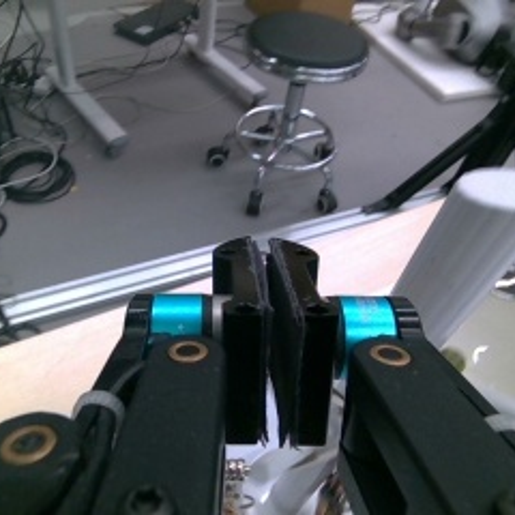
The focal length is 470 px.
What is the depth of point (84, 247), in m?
1.259
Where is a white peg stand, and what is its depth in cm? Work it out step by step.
Position in the image: (505, 200)
Edge pixels: (438, 213), (505, 271)
Size in pixels = sqrt((505 - 438)^2 + (271 - 213)^2) = 89 px
Actual size: about 1.9 cm
Distance from the camera = focal length * actual size / size in pixels = 470 * 1.9 / 89 = 10.0 cm
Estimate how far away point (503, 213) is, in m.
0.093
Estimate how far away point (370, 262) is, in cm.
45.3
